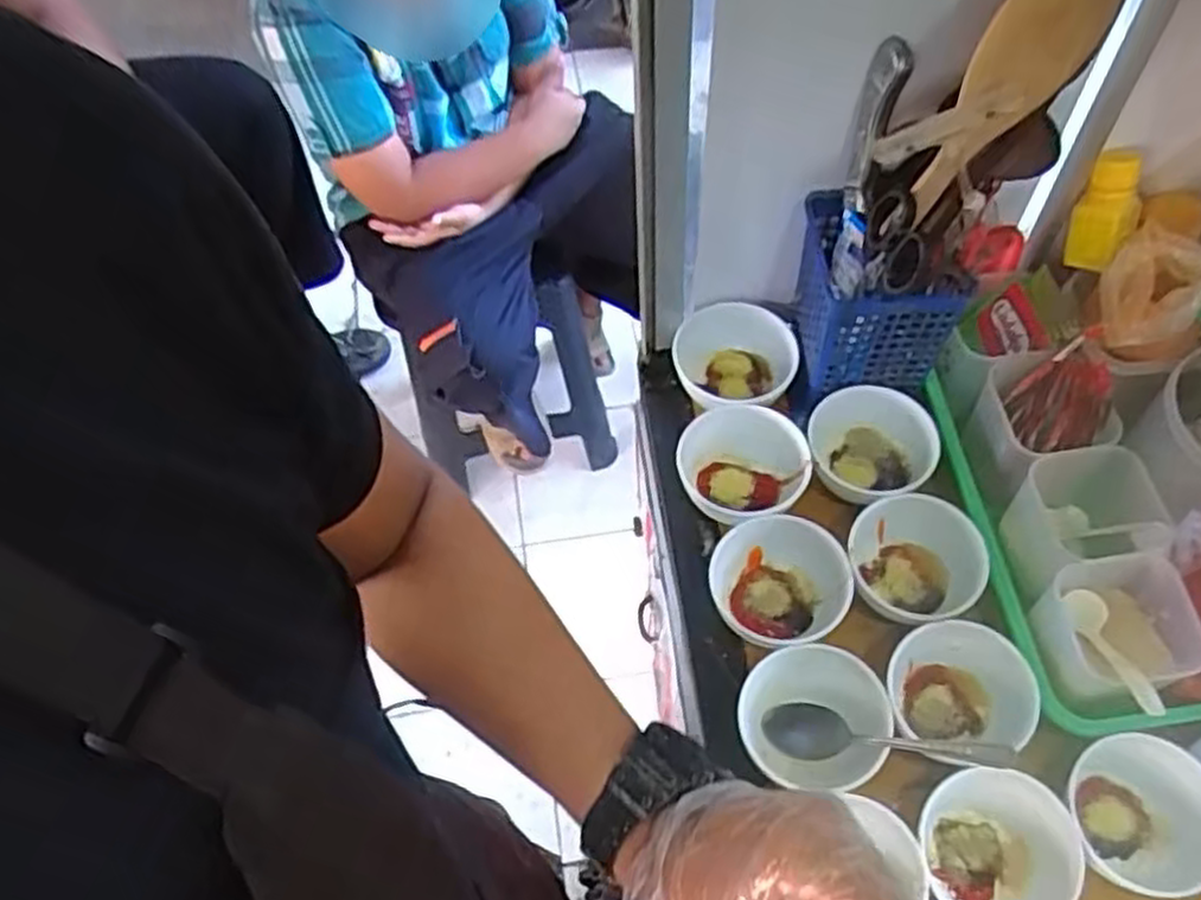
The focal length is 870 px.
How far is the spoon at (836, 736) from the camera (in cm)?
52.5
